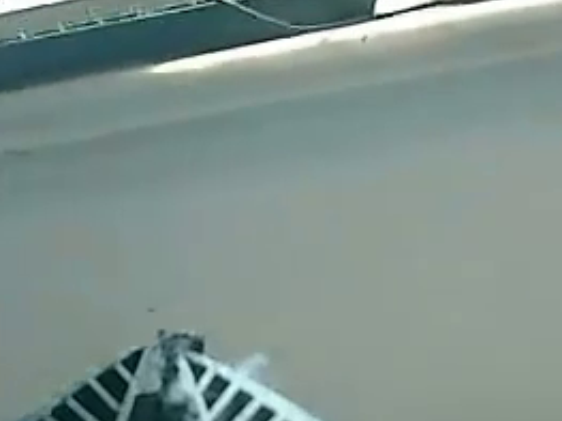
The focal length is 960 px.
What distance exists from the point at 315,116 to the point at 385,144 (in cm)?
3.9

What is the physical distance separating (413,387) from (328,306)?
66 mm

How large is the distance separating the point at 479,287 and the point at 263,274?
11.5 centimetres

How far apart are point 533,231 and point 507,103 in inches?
2.72

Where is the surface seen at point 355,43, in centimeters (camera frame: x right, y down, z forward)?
(3.5, -7.8, 45.5)

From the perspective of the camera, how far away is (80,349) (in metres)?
0.55

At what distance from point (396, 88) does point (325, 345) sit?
146 mm

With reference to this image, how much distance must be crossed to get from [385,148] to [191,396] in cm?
39.5

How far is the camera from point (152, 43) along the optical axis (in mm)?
470

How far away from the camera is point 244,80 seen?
0.46 m

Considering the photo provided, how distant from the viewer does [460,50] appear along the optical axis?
456 millimetres

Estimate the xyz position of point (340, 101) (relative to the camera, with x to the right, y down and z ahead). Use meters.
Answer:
(0.031, -0.056, 0.498)

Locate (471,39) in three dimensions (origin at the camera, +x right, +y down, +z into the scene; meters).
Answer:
(0.088, -0.079, 0.453)

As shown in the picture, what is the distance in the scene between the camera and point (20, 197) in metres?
0.53

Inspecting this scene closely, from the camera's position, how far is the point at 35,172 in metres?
0.52

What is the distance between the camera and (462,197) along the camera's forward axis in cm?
50.8

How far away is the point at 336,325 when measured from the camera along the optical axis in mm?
532

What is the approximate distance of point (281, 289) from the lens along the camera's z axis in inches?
20.81
